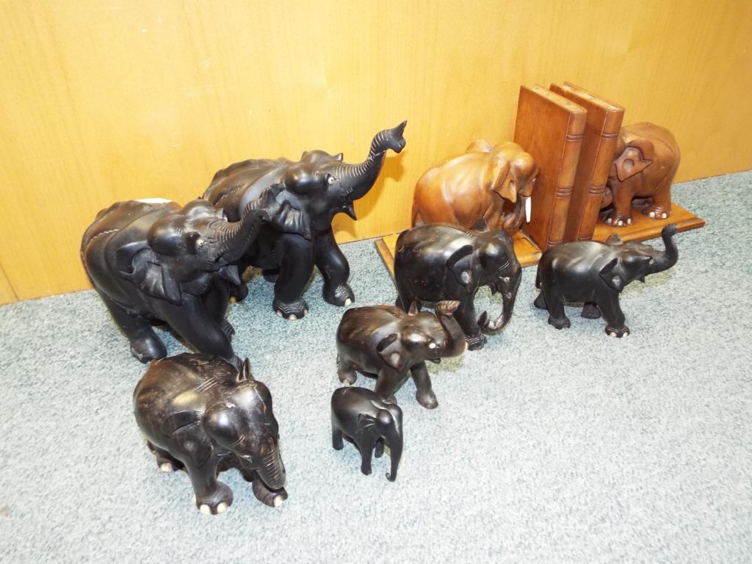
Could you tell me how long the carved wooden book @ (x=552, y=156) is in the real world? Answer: 150 millimetres
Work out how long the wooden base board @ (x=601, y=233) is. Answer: 338 millimetres
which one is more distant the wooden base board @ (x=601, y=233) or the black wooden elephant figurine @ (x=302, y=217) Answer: The wooden base board
